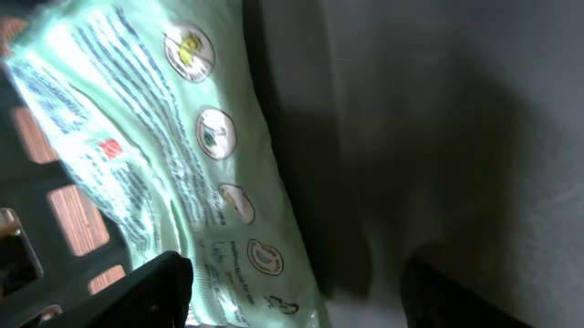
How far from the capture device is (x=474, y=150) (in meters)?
0.080

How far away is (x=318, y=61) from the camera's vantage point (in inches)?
3.44

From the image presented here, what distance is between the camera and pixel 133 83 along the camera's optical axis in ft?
0.245

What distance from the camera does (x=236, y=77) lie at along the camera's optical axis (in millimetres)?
74

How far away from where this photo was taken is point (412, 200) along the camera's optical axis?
3.53 inches

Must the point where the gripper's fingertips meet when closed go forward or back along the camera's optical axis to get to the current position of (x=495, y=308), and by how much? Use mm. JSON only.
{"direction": "back", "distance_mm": 33}

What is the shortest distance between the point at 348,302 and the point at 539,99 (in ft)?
0.281

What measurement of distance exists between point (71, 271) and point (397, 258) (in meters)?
0.112

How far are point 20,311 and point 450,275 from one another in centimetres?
13.4

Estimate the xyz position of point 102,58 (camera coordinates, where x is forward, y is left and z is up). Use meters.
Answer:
(0.073, 0.047, 0.027)

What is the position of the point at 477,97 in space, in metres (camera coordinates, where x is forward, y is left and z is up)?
(0.076, -0.048, 0.018)

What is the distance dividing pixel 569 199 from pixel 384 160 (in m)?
0.047

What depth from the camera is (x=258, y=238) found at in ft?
0.271

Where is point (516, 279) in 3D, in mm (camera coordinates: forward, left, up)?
(86, -65, -33)

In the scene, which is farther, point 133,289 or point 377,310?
point 377,310

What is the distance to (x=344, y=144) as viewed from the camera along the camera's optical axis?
9.2cm

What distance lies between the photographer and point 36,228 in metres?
0.096

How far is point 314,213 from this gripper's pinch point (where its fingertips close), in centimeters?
2.0

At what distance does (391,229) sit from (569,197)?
0.149 ft

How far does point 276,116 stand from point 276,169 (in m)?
0.018

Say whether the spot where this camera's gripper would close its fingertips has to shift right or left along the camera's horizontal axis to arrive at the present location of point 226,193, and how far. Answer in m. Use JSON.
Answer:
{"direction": "left", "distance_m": 0.017}

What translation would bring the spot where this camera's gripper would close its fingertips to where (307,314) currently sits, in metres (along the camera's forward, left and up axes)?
(-0.008, -0.005, -0.011)

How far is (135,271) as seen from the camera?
7.6cm

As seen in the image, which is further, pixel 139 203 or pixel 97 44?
pixel 139 203
